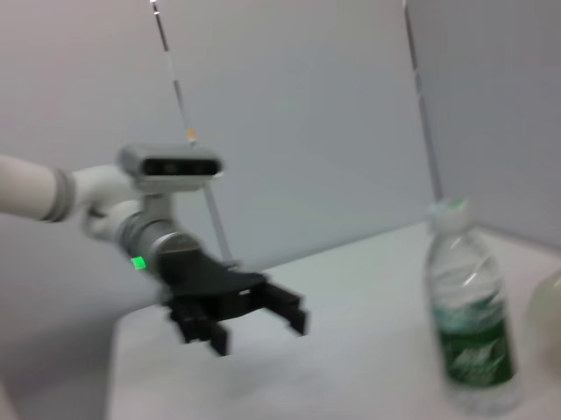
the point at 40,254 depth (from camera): 82.8 cm
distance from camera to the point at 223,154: 87.8 cm
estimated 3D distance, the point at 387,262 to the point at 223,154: 32.0 cm
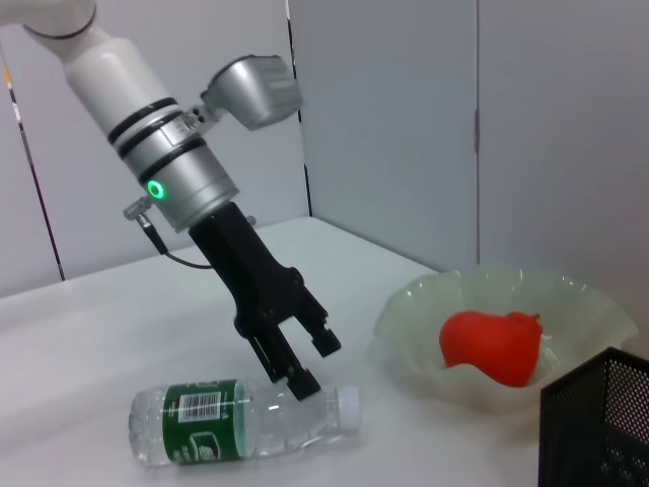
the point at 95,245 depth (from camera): 90.1 cm
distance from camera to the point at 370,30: 78.7 cm
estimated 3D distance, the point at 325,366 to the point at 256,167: 47.4 cm
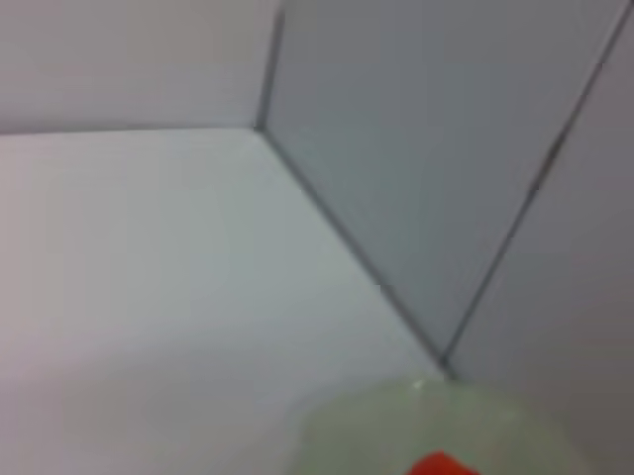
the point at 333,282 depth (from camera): 54.5 cm
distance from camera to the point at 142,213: 56.7 cm
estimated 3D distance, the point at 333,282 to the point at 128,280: 17.6 cm
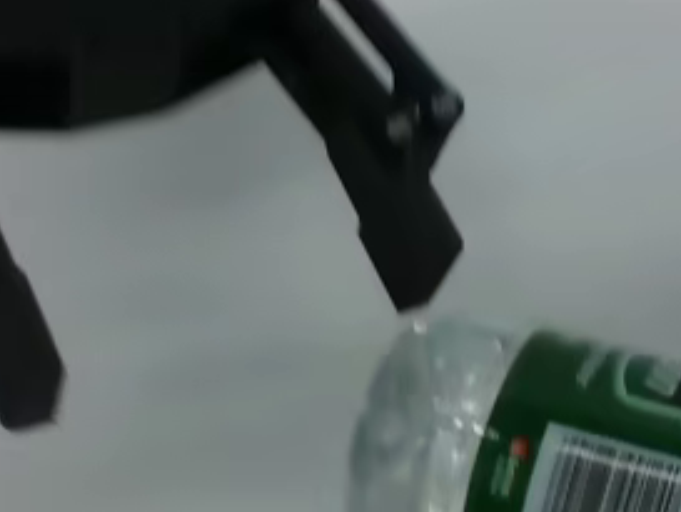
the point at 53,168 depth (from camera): 45.2 cm
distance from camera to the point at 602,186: 41.6 cm
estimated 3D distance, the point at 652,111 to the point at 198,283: 13.9 cm
